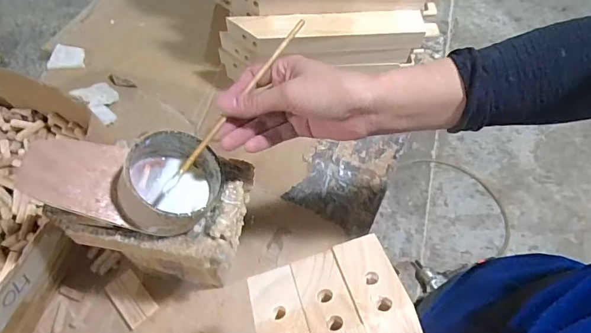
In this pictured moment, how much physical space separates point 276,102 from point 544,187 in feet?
4.934

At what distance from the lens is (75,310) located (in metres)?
0.497

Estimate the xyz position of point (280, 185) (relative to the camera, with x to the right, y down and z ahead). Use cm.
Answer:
(-2.1, 2.7, 59.9)

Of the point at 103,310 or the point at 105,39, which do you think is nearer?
the point at 103,310

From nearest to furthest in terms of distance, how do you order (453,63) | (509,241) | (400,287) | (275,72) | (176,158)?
1. (400,287)
2. (453,63)
3. (275,72)
4. (176,158)
5. (509,241)

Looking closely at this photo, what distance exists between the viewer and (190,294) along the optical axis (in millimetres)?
516

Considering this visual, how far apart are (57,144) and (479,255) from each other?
1.353 metres

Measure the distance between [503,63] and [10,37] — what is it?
2276 millimetres

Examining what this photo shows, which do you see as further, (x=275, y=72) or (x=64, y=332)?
(x=64, y=332)

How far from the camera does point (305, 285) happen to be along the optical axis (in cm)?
26.8

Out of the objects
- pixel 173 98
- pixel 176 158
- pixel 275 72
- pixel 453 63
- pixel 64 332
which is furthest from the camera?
pixel 173 98

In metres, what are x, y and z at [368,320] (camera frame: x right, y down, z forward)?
(0.041, 0.087, 0.240)

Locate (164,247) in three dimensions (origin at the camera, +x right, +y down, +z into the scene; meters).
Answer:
(-0.117, 0.073, 0.379)

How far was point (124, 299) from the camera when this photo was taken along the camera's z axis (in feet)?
1.635

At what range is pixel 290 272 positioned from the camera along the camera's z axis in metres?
0.281

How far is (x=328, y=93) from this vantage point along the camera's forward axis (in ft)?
1.076

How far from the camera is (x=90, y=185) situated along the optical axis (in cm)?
36.6

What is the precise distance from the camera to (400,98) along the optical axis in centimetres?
32.9

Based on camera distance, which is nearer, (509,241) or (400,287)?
(400,287)

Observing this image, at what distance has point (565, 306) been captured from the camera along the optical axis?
255mm

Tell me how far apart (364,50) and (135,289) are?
0.437m

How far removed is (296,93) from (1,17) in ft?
7.099

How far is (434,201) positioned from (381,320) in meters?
1.338
